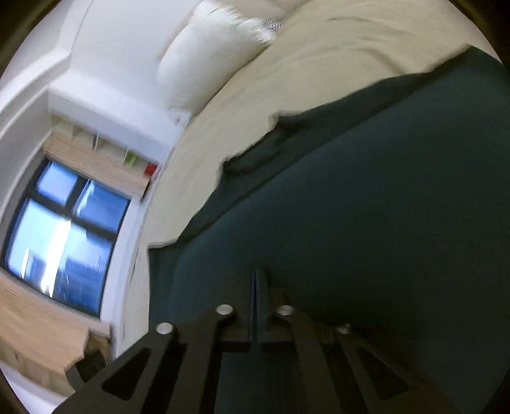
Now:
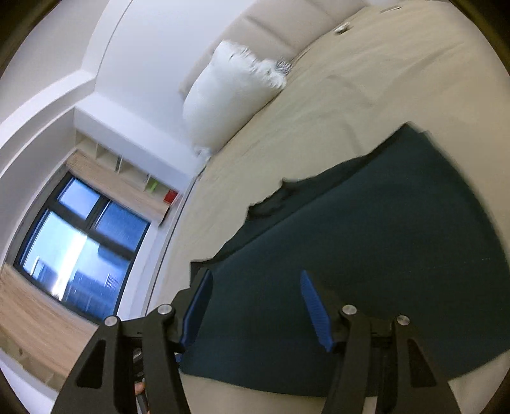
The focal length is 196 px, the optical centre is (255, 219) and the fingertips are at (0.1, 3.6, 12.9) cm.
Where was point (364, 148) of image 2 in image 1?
[408, 68]
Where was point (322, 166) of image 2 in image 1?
[343, 93]
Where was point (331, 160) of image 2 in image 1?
[357, 82]
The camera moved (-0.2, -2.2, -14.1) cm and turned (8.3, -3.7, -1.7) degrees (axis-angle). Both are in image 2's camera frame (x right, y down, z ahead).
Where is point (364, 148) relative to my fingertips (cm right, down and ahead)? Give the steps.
Same point in image 1: (408, 68)
Lens distortion: too large to triangulate
Estimated depth ≈ 25.4 cm
Right of the camera ≈ 16.8 cm
Down from the camera ≈ -11.0 cm
Offset = (right, down, depth) - fingertips = (16.8, -11.0, 25.4) - (0.1, 3.6, 12.9) = (16.7, -14.6, 12.5) cm
Between the fingers? no
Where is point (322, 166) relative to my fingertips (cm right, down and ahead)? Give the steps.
Same point in image 1: (343, 93)
Lens distortion: too large to triangulate
Estimated depth ≈ 31.9 cm
Right of the camera ≈ 11.7 cm
Down from the camera ≈ -9.3 cm
Offset = (right, down, depth) - fingertips = (11.7, -9.3, 31.9) - (0.1, 3.6, 12.9) = (11.6, -12.9, 19.0) cm
Between the fingers? no
